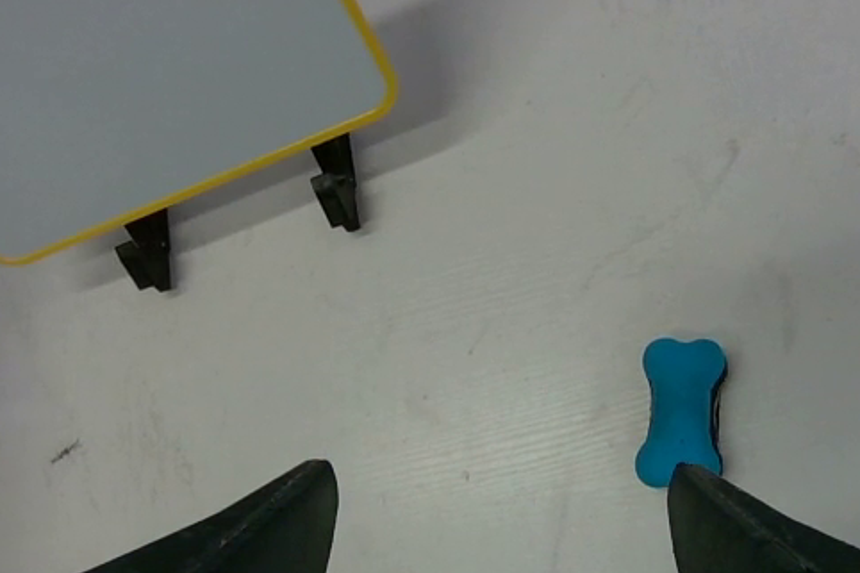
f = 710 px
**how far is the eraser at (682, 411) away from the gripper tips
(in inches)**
7.7 inches.

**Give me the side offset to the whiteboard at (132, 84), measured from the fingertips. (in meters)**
Left: 0.202 meters.

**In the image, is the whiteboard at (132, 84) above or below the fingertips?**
Above.

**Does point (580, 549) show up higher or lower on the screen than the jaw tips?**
Lower.

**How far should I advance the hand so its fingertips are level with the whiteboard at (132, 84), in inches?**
11.5 inches.

